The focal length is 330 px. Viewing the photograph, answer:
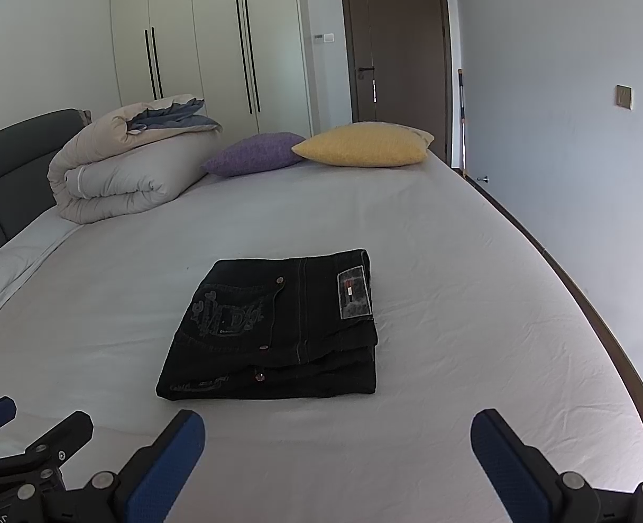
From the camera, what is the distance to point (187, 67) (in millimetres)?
2371

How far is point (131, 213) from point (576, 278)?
2.084 m

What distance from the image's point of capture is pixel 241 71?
253.4cm

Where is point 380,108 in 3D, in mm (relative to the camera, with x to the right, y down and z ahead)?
(589, -1624, 3119)

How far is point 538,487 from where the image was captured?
56 mm

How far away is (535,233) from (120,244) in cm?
213.2

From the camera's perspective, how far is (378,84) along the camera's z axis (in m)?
2.973

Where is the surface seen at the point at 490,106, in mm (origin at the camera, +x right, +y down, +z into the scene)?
(1323, -1316, 2161)

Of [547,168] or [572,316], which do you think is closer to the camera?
[572,316]

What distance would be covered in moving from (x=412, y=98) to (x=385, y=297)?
3.291 m

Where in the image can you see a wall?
(627, 188)

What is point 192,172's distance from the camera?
1.235 m

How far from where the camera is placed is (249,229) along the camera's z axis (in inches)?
27.96

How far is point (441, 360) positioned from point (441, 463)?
121 mm

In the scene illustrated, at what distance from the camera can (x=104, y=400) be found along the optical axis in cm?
31.2

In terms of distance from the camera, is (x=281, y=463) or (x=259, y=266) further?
(x=259, y=266)

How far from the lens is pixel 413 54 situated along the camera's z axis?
278.1 centimetres

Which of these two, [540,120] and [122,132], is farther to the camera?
[540,120]
